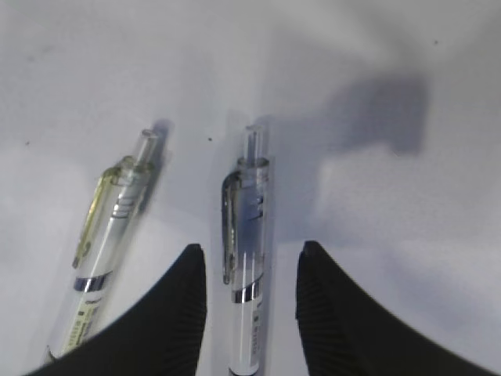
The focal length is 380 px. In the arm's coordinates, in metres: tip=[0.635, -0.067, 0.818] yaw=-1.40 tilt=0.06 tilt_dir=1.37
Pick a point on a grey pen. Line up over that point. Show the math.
Grey pen: at (248, 211)
Going straight down, the gripper lands at: (249, 235)
Gap right in the image ≈ 0.000 m
Gap up in the image ≈ 0.009 m
Image right, in the arm's axes = (cos(yaw), sin(yaw)) = (cos(-1.40), sin(-1.40)) = (0.170, -0.985)
Image up, in the arm's axes = (-sin(yaw), cos(yaw)) = (0.985, 0.170)
Move = gap right × image right + gap up × image up = 0.000 × (0.170, -0.985) + 0.009 × (0.985, 0.170) = (0.009, 0.002) m
Target = tip + move = (0.635, -0.067) + (0.009, 0.002) = (0.644, -0.065) m
Length of the move = √(0.009² + 0.002²) = 0.009 m
Lined up already (within 0.02 m)? 0.009 < 0.02, so yes
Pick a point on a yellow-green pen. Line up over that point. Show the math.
Yellow-green pen: at (113, 227)
Going straight down, the gripper lands at: (249, 235)
Gap right in the image ≈ -0.046 m
Gap up in the image ≈ 0.002 m
Image right, in the arm's axes = (cos(yaw), sin(yaw)) = (cos(-1.40), sin(-1.40)) = (0.170, -0.985)
Image up, in the arm's axes = (-sin(yaw), cos(yaw)) = (0.985, 0.170)
Move = gap right × image right + gap up × image up = -0.046 × (0.170, -0.985) + 0.002 × (0.985, 0.170) = (-0.006, 0.046) m
Target = tip + move = (0.635, -0.067) + (-0.006, 0.046) = (0.629, -0.021) m
Length of the move = √((-0.006)² + 0.046²) = 0.046 m
Lined up already (within 0.02 m)? 0.046 ≥ 0.02, so no
